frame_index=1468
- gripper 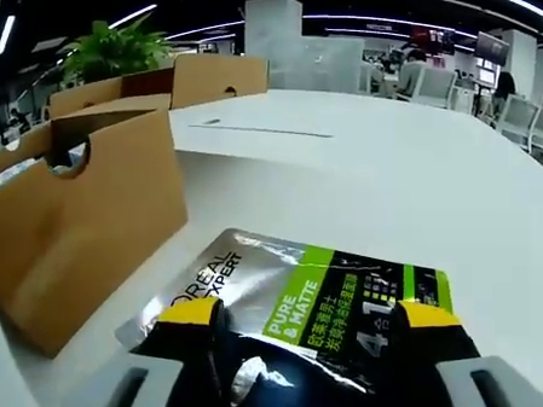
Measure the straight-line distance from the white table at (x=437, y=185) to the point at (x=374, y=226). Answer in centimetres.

Around 11.9 centimeters, point to point.

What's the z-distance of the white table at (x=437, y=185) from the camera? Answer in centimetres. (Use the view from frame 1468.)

Around 23.6 centimeters.

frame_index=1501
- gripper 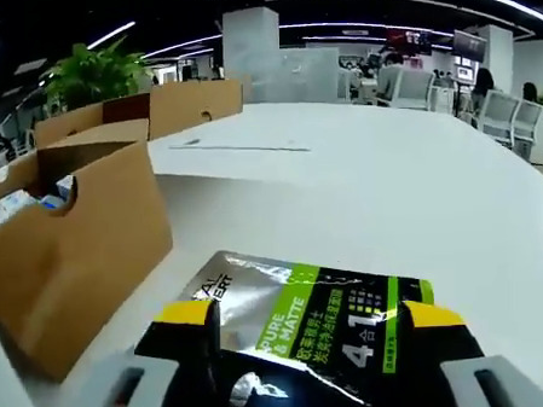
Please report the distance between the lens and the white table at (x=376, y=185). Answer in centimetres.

The depth is 27.5 centimeters.

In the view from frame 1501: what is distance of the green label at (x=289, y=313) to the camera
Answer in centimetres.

Around 14.0 centimeters.

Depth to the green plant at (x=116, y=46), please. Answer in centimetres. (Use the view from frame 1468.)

The depth is 54.3 centimeters.

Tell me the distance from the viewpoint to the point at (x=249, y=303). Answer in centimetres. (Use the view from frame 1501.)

Roughly 15.0 centimeters from the viewpoint.

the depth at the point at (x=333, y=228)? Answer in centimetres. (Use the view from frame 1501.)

Maybe 21.3 centimeters.

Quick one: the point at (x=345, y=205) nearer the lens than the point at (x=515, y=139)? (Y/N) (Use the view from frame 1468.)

Y

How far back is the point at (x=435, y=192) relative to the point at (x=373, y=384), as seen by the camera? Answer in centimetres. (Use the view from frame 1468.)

Approximately 13.8 centimeters.

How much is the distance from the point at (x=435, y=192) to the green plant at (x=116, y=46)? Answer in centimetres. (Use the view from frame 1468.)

I'd say 84.3 centimeters.

